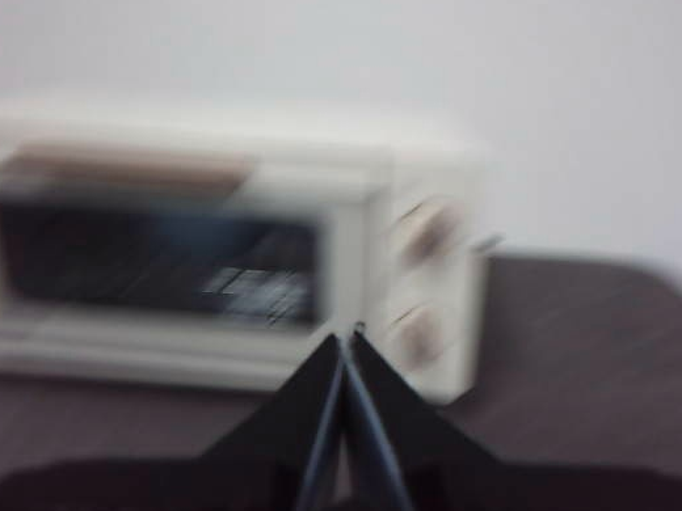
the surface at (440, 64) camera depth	27.8 in
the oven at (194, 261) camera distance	15.4 in
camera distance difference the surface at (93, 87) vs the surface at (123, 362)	11.7 in
